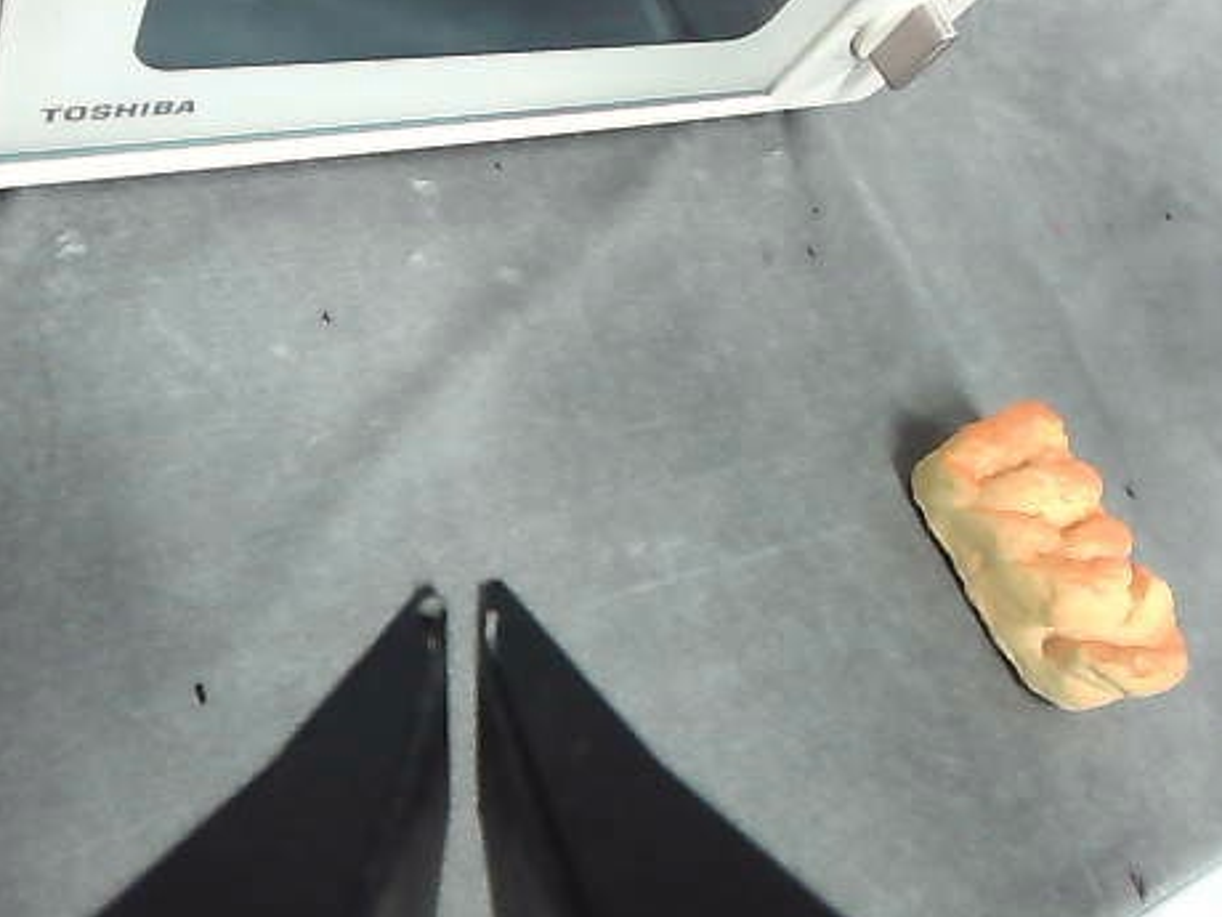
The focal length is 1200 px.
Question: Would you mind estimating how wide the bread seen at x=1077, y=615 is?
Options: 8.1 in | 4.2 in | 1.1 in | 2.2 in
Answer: 2.2 in

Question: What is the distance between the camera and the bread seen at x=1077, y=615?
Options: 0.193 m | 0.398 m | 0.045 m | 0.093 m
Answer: 0.398 m

